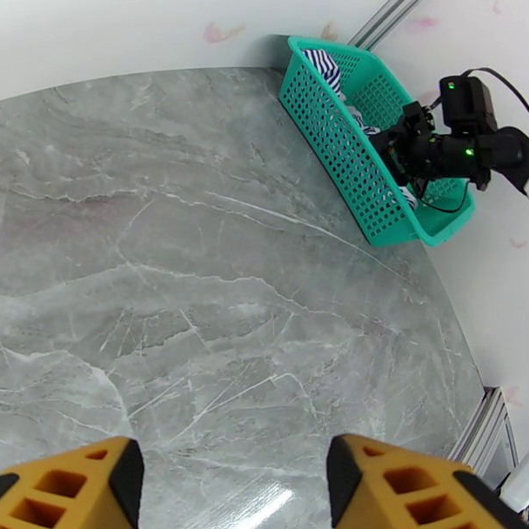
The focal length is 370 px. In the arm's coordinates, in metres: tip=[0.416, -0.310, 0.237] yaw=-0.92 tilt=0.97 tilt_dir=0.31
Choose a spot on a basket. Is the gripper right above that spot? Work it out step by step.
Basket: pixel (387, 221)
Spot straight below the gripper: (121, 427)
Error right in the picture ~ 0.294 m
Error up in the picture ~ 0.245 m
Picture right, in the arm's axes = (cos(yaw), sin(yaw)) = (cos(-0.92), sin(-0.92)) = (0.606, -0.796)
Picture up, in the arm's axes = (-sin(yaw), cos(yaw)) = (0.796, 0.606)
Move = error right * picture right + error up * picture up = 0.294 * (0.606, -0.796) + 0.245 * (0.796, 0.606) = (0.373, -0.086) m
New position = tip + move = (0.416, -0.310) + (0.373, -0.086) = (0.789, -0.396) m
Distance to move = sqrt(0.373**2 + (-0.086)**2) = 0.383 m
Lined up (within 0.02 m)? 0.383 >= 0.02, so no
